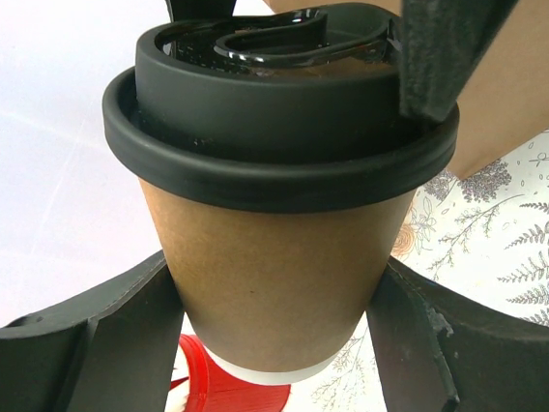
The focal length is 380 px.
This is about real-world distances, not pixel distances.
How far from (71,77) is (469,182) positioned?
53.0cm

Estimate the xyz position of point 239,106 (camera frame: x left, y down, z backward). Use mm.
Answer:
(6, -18, -69)

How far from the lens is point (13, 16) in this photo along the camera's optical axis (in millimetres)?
473

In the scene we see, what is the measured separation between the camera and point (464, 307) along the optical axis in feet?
0.273

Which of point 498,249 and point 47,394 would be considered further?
point 498,249

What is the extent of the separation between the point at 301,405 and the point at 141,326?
42.2 centimetres

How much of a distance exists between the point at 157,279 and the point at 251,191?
54 mm

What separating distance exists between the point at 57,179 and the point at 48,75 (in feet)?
0.474

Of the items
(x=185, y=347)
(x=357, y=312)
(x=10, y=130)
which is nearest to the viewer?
(x=357, y=312)

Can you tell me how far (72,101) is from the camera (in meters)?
0.538

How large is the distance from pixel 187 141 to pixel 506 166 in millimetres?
380

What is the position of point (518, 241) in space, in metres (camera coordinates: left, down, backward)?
(-0.225, 0.032, -0.343)

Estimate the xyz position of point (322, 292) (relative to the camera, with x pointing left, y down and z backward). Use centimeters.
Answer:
(-1.2, 2.2, -9.5)

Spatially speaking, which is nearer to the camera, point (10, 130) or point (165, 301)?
point (165, 301)

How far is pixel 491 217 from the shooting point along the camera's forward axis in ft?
1.193

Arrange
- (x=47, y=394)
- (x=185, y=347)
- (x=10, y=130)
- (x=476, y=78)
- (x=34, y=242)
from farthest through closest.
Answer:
(x=34, y=242), (x=10, y=130), (x=185, y=347), (x=476, y=78), (x=47, y=394)

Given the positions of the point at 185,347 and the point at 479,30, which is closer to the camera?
the point at 479,30

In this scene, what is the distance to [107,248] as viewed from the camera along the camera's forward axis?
631mm

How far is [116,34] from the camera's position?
1.794 feet

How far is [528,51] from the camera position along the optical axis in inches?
10.53

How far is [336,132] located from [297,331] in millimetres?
60

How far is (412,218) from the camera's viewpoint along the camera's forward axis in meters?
0.420

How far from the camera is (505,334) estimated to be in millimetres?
61
